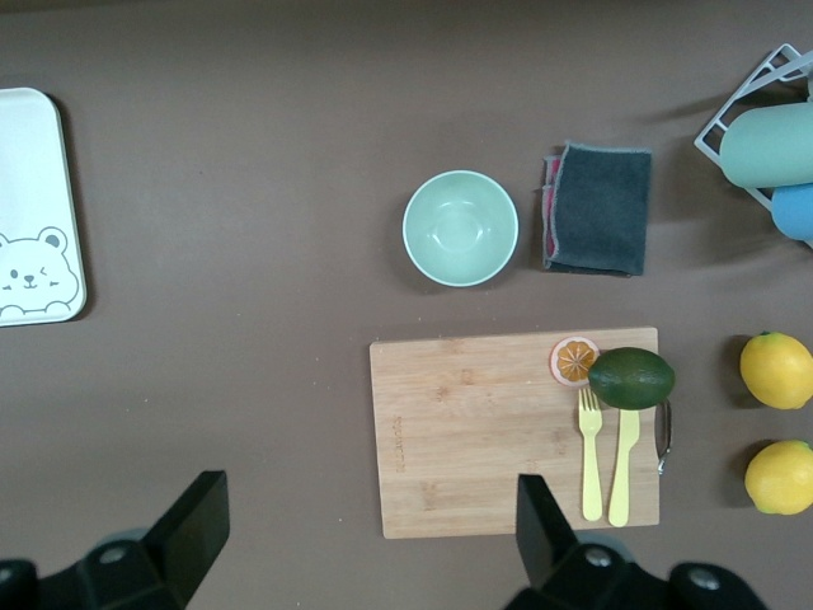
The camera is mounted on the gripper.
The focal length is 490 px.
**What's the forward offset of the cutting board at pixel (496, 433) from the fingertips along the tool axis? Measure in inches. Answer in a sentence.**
In the pointing direction, the distance still to close between the jaws and the cutting board at pixel (496, 433) is 15.4 in.

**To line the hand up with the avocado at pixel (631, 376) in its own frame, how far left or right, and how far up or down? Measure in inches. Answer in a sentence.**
The in-plane displacement from the gripper axis to the avocado at pixel (631, 376) amounts to 9.5 in right and 2.0 in down.

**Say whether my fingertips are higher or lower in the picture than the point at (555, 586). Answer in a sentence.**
In the picture, the fingertips appear higher than the point at (555, 586).

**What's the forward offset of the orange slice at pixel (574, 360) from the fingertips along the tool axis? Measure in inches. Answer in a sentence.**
In the pointing direction, the distance still to close between the jaws and the orange slice at pixel (574, 360) is 15.2 in.

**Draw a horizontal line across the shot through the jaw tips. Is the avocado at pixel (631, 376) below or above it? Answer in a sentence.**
The avocado at pixel (631, 376) appears above the jaw tips in the shot.

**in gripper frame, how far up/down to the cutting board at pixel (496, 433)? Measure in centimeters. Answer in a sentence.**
The gripper's vertical error to the cutting board at pixel (496, 433), expressed in its own frame, is 13.4 cm down.

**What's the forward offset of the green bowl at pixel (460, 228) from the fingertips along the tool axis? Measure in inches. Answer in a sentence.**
In the pointing direction, the distance still to close between the jaws and the green bowl at pixel (460, 228) is 15.8 in.

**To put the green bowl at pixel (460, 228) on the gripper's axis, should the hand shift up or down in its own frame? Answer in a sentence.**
To aim directly at the green bowl at pixel (460, 228), the end effector must shift, in its own frame, up.

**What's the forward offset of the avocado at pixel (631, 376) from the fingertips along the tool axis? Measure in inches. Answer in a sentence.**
In the pointing direction, the distance still to close between the jaws and the avocado at pixel (631, 376) is 13.0 in.

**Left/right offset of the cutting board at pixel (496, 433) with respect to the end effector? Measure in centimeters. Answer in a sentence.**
To be in line with the cutting board at pixel (496, 433), the fingertips should slide 11.5 cm right.

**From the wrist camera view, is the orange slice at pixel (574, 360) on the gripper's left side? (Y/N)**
N

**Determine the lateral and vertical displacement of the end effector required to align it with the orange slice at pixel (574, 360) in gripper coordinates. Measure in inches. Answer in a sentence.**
To center the orange slice at pixel (574, 360) on the tool axis, the gripper moves 7.9 in right and 1.8 in down.

